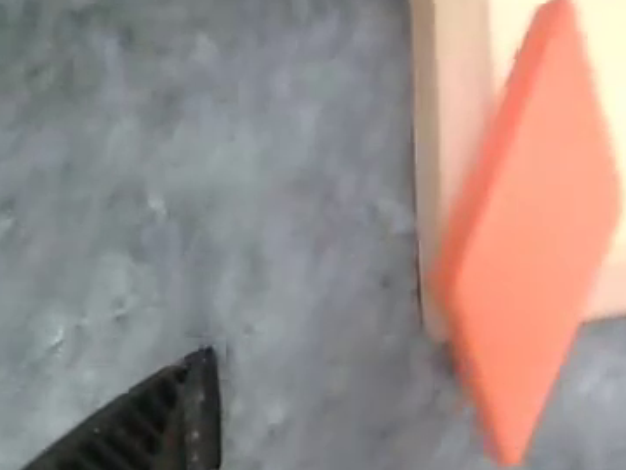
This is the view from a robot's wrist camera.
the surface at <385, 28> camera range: 13.0 centimetres
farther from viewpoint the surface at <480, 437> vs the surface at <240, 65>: The surface at <480, 437>
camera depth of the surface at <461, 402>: 14.7 centimetres
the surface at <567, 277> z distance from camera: 13.4 centimetres
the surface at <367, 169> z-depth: 13.3 centimetres
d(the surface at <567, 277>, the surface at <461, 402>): 3.1 centimetres
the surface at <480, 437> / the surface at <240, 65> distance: 8.2 centimetres
